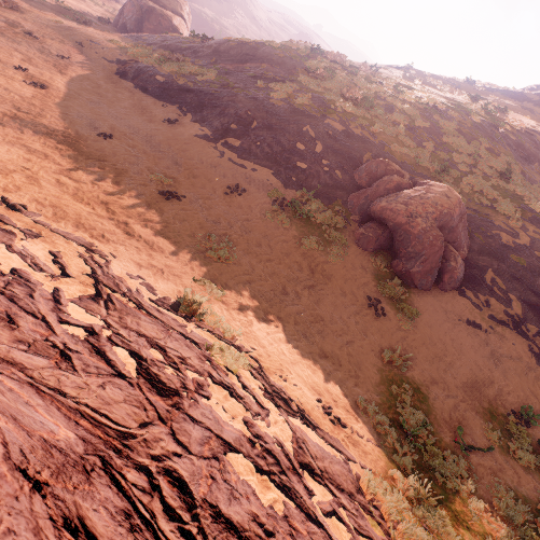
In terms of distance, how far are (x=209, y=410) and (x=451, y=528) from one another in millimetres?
3879

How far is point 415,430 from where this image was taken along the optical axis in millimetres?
6413

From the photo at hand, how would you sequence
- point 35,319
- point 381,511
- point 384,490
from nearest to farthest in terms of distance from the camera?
1. point 35,319
2. point 381,511
3. point 384,490

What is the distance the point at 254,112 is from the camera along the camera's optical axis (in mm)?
15309

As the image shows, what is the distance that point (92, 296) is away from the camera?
443cm

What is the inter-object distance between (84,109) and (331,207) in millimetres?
9647

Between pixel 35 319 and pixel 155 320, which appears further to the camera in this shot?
pixel 155 320

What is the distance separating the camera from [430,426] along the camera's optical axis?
6.95 meters

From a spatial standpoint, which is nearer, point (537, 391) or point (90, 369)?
point (90, 369)

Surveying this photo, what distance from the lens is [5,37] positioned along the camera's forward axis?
15.3 metres

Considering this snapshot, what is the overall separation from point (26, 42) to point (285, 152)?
12.9 metres

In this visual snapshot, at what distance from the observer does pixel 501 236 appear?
42.1ft

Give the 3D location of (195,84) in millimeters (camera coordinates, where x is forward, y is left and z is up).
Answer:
(17342, 3715, 9476)

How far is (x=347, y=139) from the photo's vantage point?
1486cm

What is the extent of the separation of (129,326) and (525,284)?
517 inches

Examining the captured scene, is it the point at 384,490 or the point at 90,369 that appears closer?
the point at 90,369

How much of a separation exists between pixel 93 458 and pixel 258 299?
20.7ft

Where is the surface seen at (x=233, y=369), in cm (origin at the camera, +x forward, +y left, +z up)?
(485, 47, -133)

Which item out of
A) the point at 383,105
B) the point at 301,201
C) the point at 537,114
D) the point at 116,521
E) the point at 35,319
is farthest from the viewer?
the point at 537,114

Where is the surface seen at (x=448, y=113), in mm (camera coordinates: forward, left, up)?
(19153, -10711, 9344)

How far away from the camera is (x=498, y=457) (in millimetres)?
7104

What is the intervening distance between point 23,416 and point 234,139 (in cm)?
1417

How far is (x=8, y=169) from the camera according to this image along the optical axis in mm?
7508
